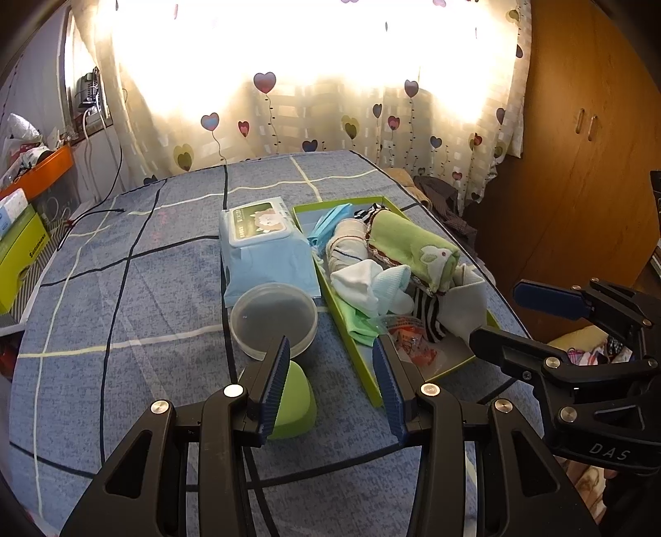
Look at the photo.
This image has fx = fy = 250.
Question: depth from camera for the surface at (363, 115)
(Unit: meters)
Answer: 0.617 m

Question: From the camera, how far is the surface at (450, 364)? (Unit: meters)
Answer: 0.215 m

Question: What's the distance to the surface at (480, 144) from the camera position? (Unit: meters)
Answer: 0.717 m

Question: I'd like the distance from the camera to the surface at (287, 346). (Unit: meters)
Answer: 0.113 m

Question: Estimate the distance between the camera and the surface at (257, 136). (Unit: meters)
Answer: 0.613 m

Question: Tell me the distance from the viewpoint to the surface at (322, 63). (Unit: meters)
Answer: 0.498 m

